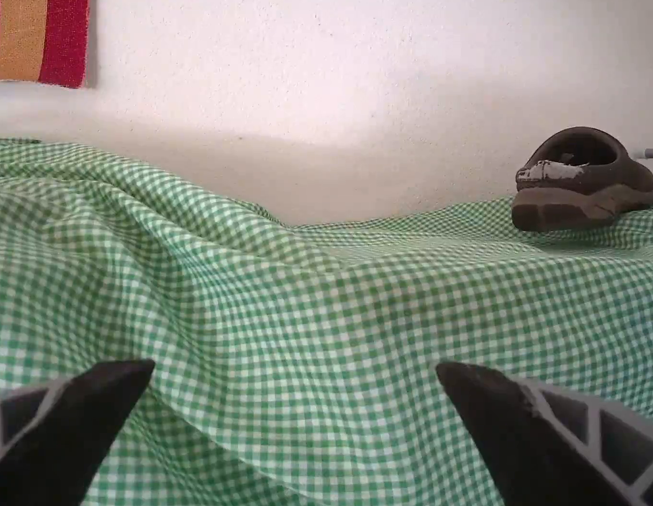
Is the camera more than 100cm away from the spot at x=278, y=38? no
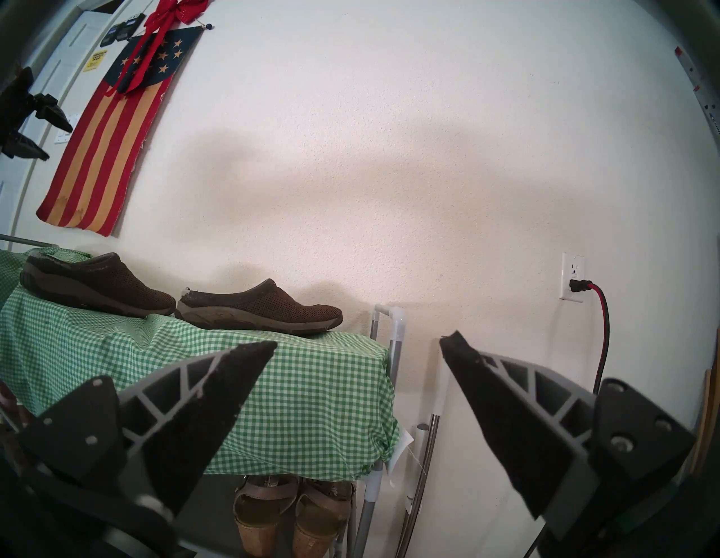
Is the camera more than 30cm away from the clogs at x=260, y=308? yes
